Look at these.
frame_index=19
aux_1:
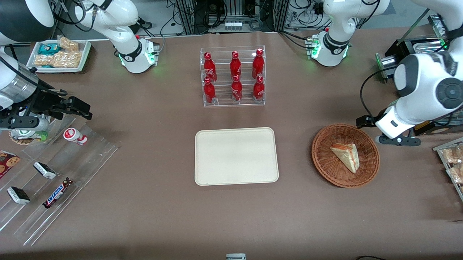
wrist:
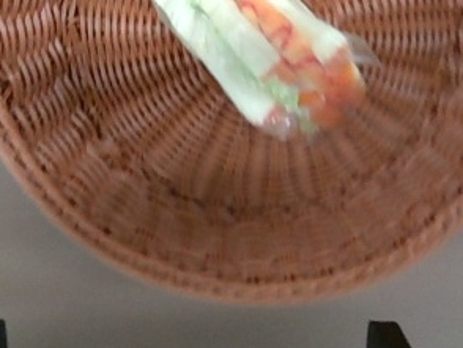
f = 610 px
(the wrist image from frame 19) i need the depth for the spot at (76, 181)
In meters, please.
0.338
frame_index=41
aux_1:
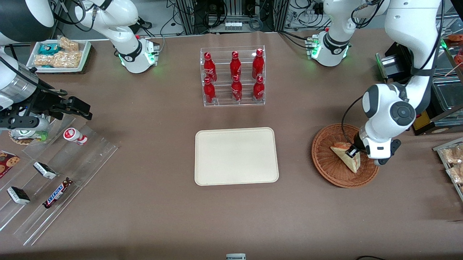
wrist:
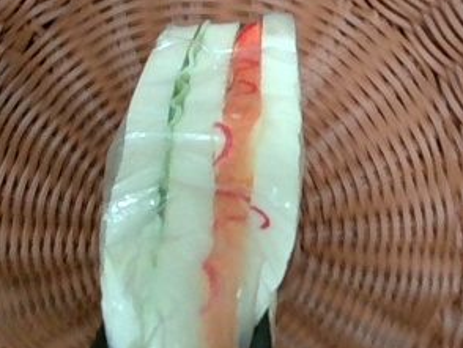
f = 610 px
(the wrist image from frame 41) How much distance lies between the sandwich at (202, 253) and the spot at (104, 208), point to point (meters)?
0.029
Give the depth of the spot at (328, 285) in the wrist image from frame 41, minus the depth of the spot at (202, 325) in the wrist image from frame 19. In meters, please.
-0.159
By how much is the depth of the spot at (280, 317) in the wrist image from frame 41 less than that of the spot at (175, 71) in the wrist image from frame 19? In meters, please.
0.085
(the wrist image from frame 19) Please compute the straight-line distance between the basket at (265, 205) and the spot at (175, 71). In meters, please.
0.096
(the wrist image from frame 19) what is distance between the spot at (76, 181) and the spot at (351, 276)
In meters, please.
0.158
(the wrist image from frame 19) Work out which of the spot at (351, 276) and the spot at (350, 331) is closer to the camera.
spot at (351, 276)
